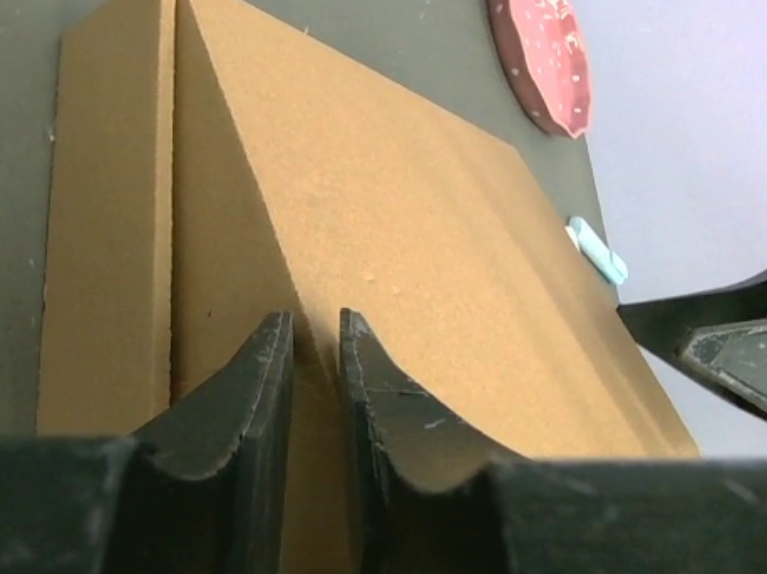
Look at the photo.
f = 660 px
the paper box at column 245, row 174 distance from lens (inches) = 6.5
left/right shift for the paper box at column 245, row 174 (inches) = left 0.7
